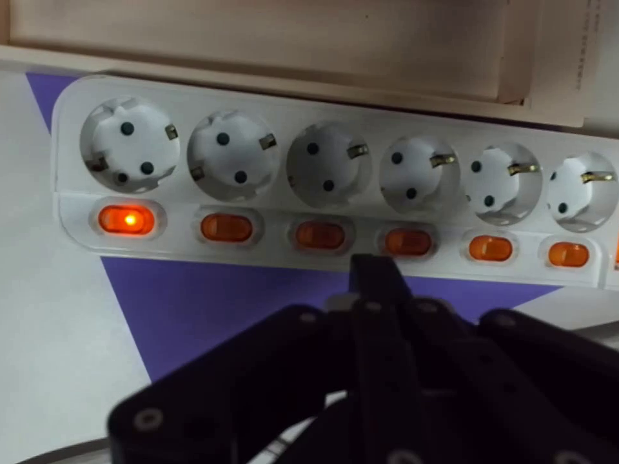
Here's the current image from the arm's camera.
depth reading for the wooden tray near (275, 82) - 21.1 cm.
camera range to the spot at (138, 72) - 19.9 cm.
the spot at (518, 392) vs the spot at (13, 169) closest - The spot at (518, 392).
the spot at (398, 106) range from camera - 22.7 cm.
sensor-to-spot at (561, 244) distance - 23.7 cm.
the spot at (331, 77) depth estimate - 24.0 cm.
